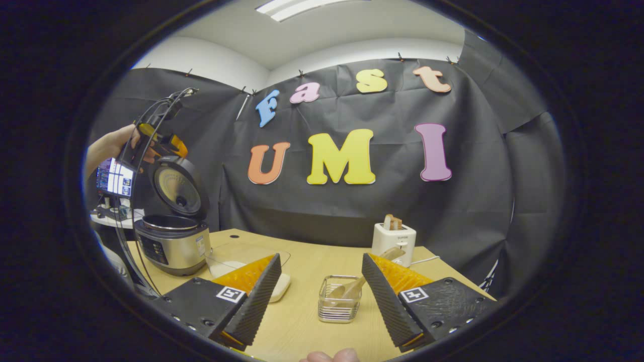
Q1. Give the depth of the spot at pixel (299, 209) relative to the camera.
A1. roughly 34.0 in

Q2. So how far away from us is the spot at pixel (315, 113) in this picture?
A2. roughly 35.3 in

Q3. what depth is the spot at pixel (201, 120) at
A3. roughly 36.0 in

